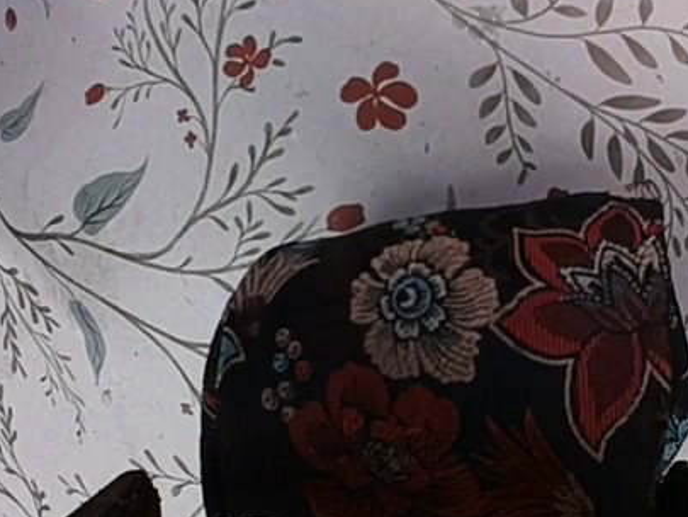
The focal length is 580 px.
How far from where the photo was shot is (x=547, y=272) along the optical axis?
78 mm

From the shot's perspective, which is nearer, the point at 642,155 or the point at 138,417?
the point at 642,155

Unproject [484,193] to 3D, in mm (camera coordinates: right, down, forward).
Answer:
(32, -15, 127)

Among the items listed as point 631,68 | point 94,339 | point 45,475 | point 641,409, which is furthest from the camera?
point 45,475

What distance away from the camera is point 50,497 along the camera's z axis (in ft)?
0.630

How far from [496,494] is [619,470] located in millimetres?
17

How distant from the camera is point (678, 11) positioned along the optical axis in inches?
4.19

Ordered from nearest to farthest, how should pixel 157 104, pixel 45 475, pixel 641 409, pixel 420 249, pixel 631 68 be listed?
pixel 641 409 → pixel 420 249 → pixel 631 68 → pixel 157 104 → pixel 45 475

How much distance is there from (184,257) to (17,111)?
0.079 metres

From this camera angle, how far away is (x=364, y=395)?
0.270 ft

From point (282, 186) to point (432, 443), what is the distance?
0.267 feet

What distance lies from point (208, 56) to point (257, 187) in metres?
0.037

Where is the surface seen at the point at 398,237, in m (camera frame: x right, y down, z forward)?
(0.009, -0.003, 0.092)

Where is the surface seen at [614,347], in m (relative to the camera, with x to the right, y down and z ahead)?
(0.035, 0.012, 0.071)

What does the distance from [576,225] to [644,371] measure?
24 millimetres

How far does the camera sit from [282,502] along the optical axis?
8.7cm

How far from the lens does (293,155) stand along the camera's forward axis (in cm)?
13.9

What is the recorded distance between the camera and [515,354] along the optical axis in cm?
7.5

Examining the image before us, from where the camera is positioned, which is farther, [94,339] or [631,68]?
[94,339]

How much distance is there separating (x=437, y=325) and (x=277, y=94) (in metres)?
0.081

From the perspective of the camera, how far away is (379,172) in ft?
0.438

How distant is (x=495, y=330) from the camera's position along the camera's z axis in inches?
3.04

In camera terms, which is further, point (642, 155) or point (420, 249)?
point (642, 155)
